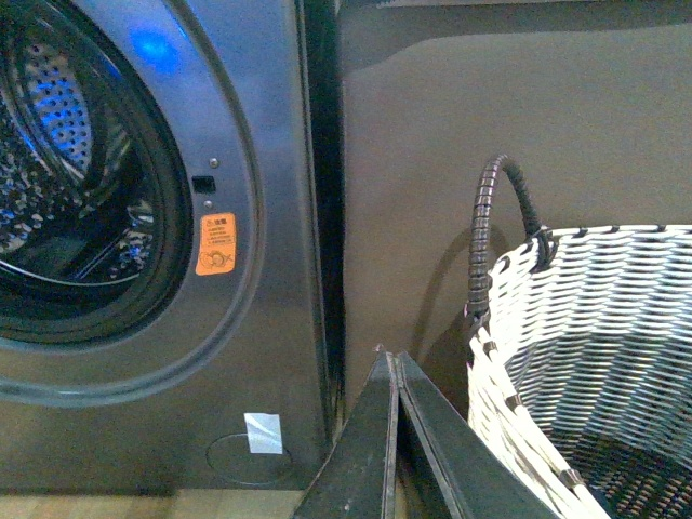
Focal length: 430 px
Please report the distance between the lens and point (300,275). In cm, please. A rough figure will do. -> 40 cm
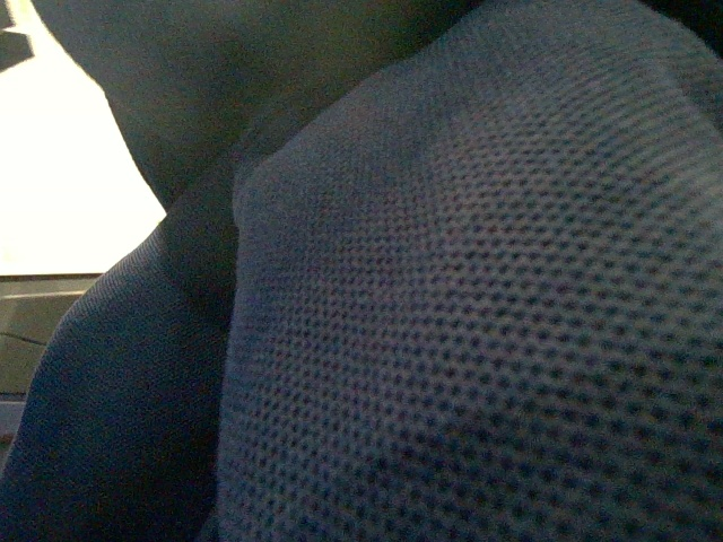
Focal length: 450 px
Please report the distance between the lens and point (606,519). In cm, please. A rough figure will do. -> 5 cm
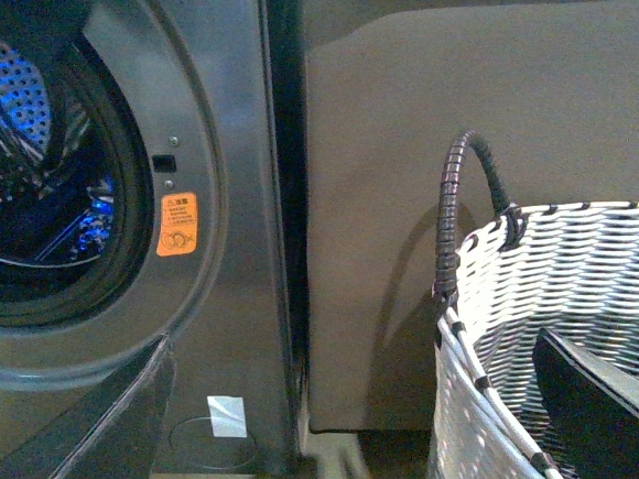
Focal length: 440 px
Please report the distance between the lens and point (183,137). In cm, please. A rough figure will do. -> 35 cm
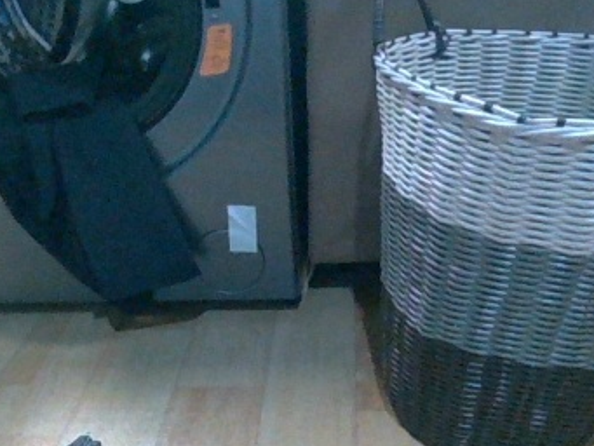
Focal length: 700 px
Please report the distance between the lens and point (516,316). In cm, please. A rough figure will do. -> 71 cm
